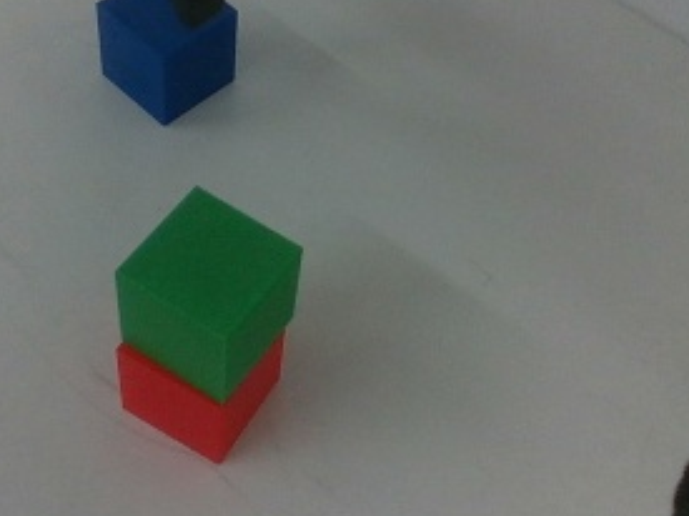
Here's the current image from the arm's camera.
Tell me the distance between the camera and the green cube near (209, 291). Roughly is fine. 40 centimetres
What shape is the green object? The green object is shaped like a cube.
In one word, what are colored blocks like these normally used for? Stacking
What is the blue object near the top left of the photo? It is a plain blue block.
